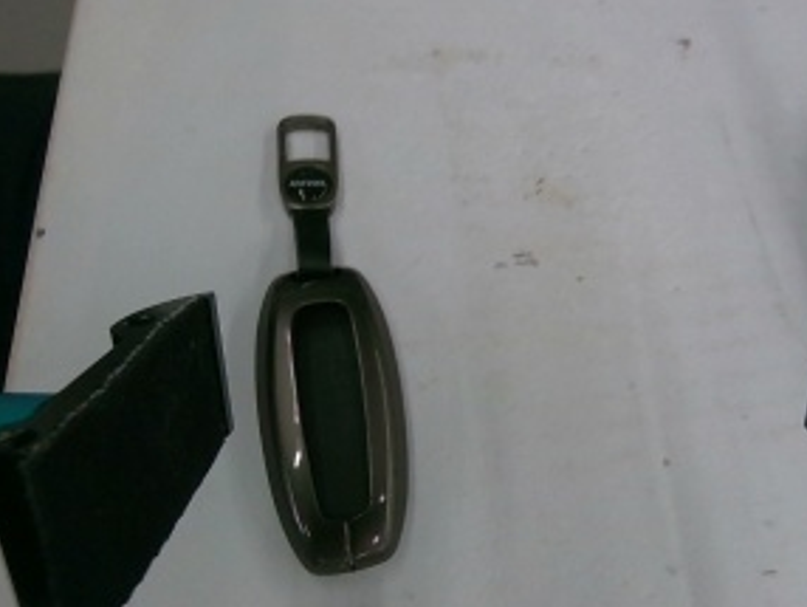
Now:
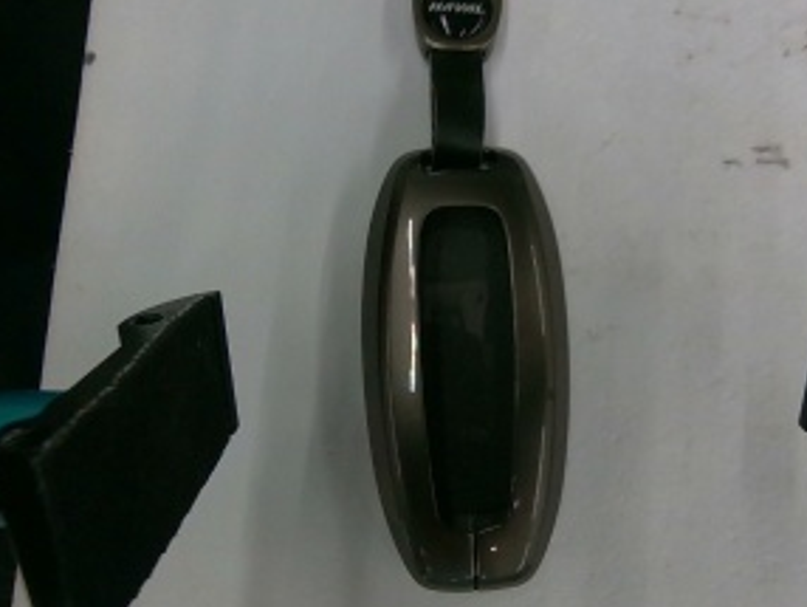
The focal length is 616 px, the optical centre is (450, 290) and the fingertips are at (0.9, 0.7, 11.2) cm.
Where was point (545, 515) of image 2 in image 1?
[398, 505]
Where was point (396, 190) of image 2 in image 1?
[273, 298]
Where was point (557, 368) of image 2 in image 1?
[394, 402]
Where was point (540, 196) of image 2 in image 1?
[373, 294]
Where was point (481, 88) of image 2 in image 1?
[328, 233]
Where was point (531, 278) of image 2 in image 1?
[370, 345]
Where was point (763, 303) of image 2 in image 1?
[534, 352]
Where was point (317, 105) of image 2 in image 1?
[213, 252]
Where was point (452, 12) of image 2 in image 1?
[306, 186]
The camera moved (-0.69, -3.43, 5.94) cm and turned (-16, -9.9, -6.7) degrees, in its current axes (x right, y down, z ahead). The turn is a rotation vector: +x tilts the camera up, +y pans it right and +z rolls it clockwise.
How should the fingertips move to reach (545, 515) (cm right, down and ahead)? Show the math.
In image 1: (398, 505)
Lens distortion: small
With the camera's turn undone = (398, 505) rotated by (16, 9.9, 6.7) degrees = (491, 324)
Disparity in y = 324 - 515 = -191 px
Pixels from centre = 324 - 290 = 34 px
Depth = (focal length × move down - pixels from centre × move ahead) / disparity = (616 × (-3.43) - 34 × 5.94) / (-191) = (-2112.88 - 201.96) / (-191) = -2314.84 / (-191) = 12.1 cm
Right of the camera = (x - centre x) × depth / focal length = (545 - 450) × 12.1 / 616 = 1.9 cm
Down from the camera = (y - centre y) × depth / focal length = (515 - 290) × 12.1 / 616 = 4.4 cm
From the fingertips = (right, down, depth) - fingertips = (1.9, 4.4, 12.1) - (0.9, 0.7, 11.2) = (1.0, 3.7, 0.9) cm
Between the fingers? no
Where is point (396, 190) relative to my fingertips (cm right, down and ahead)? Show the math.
In image 1: (273, 298)
Lens distortion: small
With the camera's turn undone = (273, 298) rotated by (16, 9.9, 6.7) degrees = (390, 110)
Disparity in y = 110 - 190 = -80 px
Pixels from centre = 110 - 290 = -180 px
Depth = (focal length × move down - pixels from centre × move ahead) / disparity = (616 × (-3.43) - (-180) × 5.94) / (-80) = (-2112.88 - (-1069.2)) / (-80) = -1043.68 / (-80) = 13.0 cm
Right of the camera = (x - centre x) × depth / focal length = (396 - 450) × 13.0 / 616 = -1.1 cm
Down from the camera = (y - centre y) × depth / focal length = (190 - 290) × 13.0 / 616 = -2.1 cm
From the fingertips = (right, down, depth) - fingertips = (-1.1, -2.1, 13.0) - (0.9, 0.7, 11.2) = (-2.0, -2.8, 1.8) cm
Between the fingers? no
